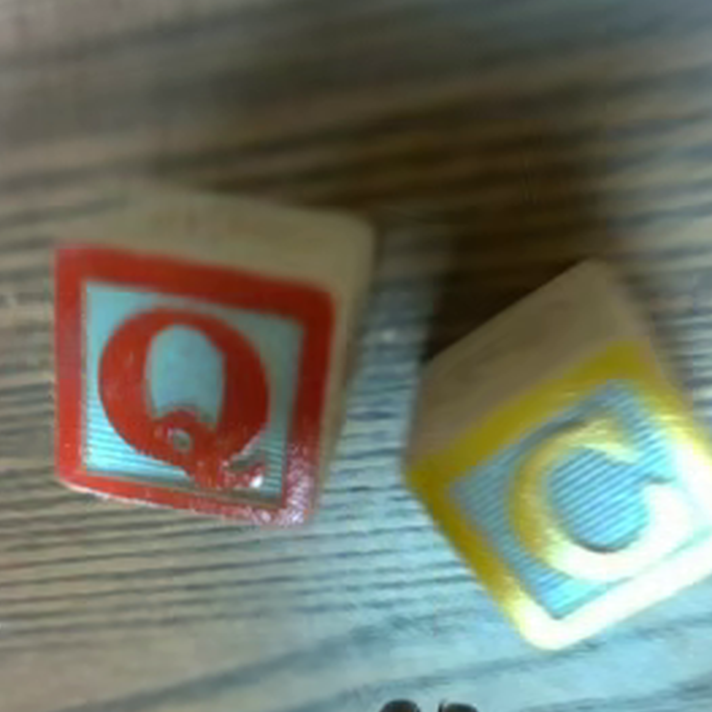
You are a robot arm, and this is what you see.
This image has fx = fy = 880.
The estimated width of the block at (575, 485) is 3.0 centimeters.
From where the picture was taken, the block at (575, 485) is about 9.5 centimeters away.
